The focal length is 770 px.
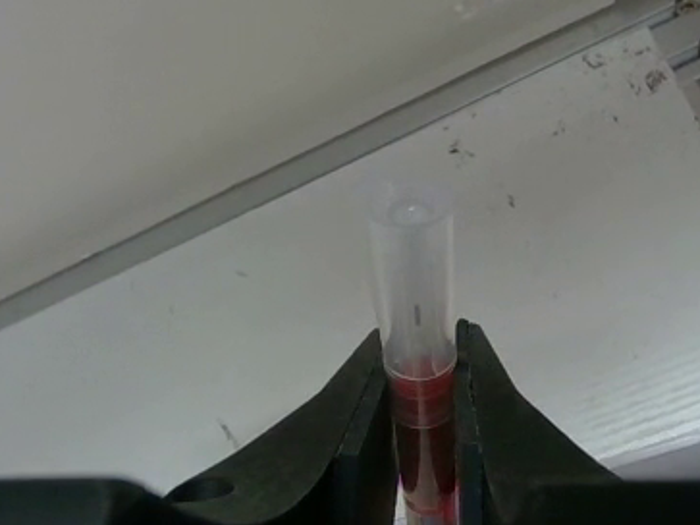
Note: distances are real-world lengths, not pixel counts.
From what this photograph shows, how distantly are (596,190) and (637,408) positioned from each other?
3.96 inches

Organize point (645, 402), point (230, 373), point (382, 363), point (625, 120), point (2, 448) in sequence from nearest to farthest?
point (382, 363), point (645, 402), point (625, 120), point (230, 373), point (2, 448)

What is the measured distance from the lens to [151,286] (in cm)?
44.1

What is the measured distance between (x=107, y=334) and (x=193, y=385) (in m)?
0.072

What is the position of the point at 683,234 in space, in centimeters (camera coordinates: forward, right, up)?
(30.8, 14.2, 1.2)

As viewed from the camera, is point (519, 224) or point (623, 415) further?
point (519, 224)

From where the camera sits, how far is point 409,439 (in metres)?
0.126

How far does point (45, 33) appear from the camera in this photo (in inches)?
13.12

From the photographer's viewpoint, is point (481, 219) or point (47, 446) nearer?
point (481, 219)

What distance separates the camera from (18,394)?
457 millimetres

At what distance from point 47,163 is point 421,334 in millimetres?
337

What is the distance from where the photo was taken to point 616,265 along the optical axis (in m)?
0.318

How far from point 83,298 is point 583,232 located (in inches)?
11.43

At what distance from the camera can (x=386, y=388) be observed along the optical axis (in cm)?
11.2

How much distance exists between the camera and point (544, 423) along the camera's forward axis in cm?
9.3

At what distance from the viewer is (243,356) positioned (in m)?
0.393

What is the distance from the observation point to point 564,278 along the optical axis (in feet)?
1.072

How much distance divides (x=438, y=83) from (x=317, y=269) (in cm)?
11.9

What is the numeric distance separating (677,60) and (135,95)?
0.262m

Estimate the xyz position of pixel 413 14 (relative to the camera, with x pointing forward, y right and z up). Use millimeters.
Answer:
(362, 31, 119)

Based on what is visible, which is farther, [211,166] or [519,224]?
[211,166]

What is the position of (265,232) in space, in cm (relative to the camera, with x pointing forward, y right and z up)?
(41.7, -4.4, 1.6)

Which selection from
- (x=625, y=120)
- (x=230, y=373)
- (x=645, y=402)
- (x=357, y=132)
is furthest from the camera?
(x=357, y=132)
